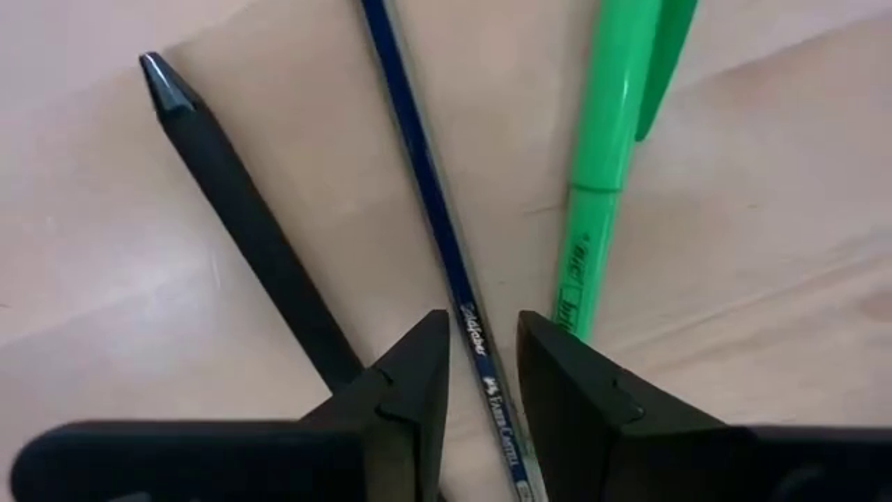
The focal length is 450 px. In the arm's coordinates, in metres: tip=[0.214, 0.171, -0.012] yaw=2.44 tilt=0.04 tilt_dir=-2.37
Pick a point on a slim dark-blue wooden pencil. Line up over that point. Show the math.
Slim dark-blue wooden pencil: pixel (434, 225)
Where the gripper would land: (489, 327)
Error right in the image ≈ -0.013 m
Error up in the image ≈ 0.027 m
Image right, in the arm's axes = (cos(yaw), sin(yaw)) = (cos(2.44), sin(2.44)) = (-0.764, 0.645)
Image up, in the arm's axes = (-sin(yaw), cos(yaw)) = (-0.645, -0.764)
Move = error right · image right + error up · image up = -0.013 · (-0.764, 0.645) + 0.027 · (-0.645, -0.764) = (-0.007, -0.029) m
Target = tip + move = (0.214, 0.171) + (-0.007, -0.029) = (0.207, 0.142) m
Length of the move = √((-0.007)² + (-0.029)²) = 0.030 m
Already lined up (within 0.02 m)? 0.030 ≥ 0.02, so no
